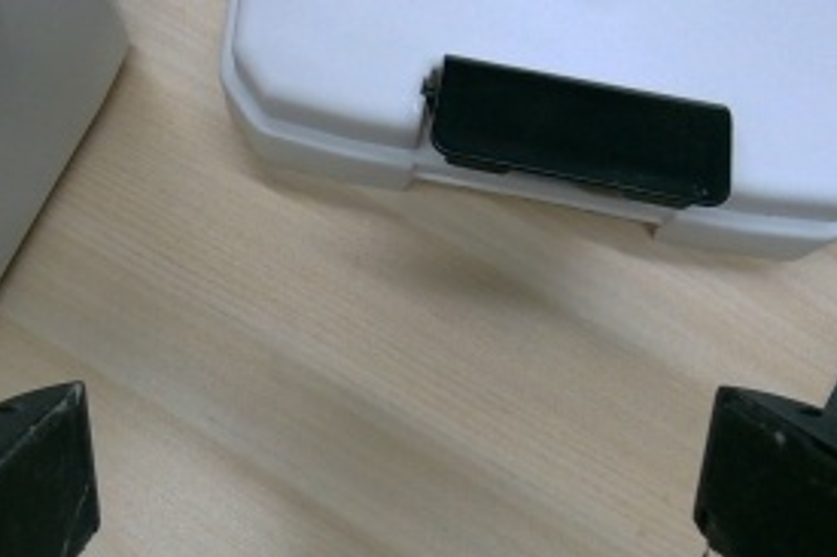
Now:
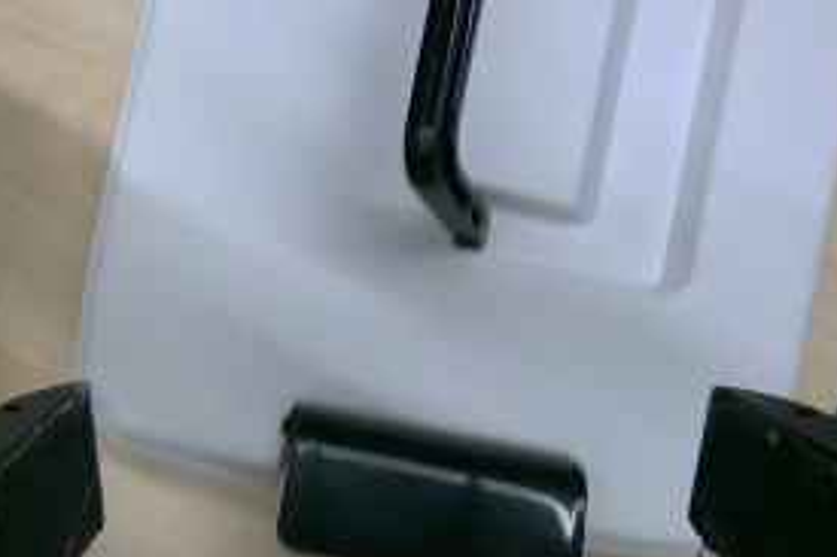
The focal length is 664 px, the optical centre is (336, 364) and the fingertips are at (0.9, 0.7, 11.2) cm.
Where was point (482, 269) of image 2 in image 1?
out of view
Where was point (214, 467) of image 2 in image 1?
[352, 142]
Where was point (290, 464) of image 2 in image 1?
[435, 107]
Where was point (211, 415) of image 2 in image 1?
[355, 76]
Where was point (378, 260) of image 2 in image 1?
out of view
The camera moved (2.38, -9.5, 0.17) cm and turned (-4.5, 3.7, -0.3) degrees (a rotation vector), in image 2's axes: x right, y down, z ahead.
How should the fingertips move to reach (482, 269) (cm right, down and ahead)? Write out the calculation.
In image 1: out of view, so can't triangulate
Depth by eye ~ 15.8 cm
Right of the camera = (x - centre x) * depth / focal length = (482 - 336) * 15.8 / 664 = 3.5 cm
Down from the camera = (y - centre y) * depth / focal length = (269 - 364) * 15.8 / 664 = -2.3 cm
From the fingertips = (right, down, depth) - fingertips = (3.5, -2.3, 15.8) - (0.9, 0.7, 11.2) = (2.6, -3.0, 4.6) cm
Between the fingers? no
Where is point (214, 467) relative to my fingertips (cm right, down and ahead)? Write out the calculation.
In image 1: (352, 142)
Lens distortion: small
With the camera's turn undone = (352, 142) rotated by (4.5, -3.7, 0.3) degrees = (310, 82)
Shift in y = 82 - 467 = -385 px
Pixels from centre = 82 - 364 = -282 px
Depth = (focal length * move down - pixels from centre * move ahead) / shift = (664 * (-9.5) - (-282) * 0.17) / (-385) = (-6308 - (-47.94)) / (-385) = -6260.06 / (-385) = 16.3 cm
Right of the camera = (x - centre x) * depth / focal length = (214 - 336) * 16.3 / 664 = -3.0 cm
Down from the camera = (y - centre y) * depth / focal length = (467 - 364) * 16.3 / 664 = 2.5 cm
From the fingertips = (right, down, depth) - fingertips = (-3.0, 2.5, 16.3) - (0.9, 0.7, 11.2) = (-3.9, 1.8, 5.1) cm
Between the fingers? no
